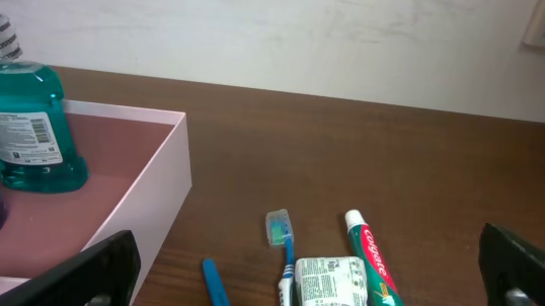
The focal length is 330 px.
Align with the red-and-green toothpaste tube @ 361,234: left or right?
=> right
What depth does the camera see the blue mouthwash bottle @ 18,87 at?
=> around 10.8 inches
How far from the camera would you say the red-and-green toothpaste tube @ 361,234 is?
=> around 11.9 inches
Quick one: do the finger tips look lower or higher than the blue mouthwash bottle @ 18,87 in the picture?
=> lower
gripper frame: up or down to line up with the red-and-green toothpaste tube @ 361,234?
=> down
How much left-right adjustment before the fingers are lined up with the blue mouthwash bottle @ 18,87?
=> left 9.3 inches
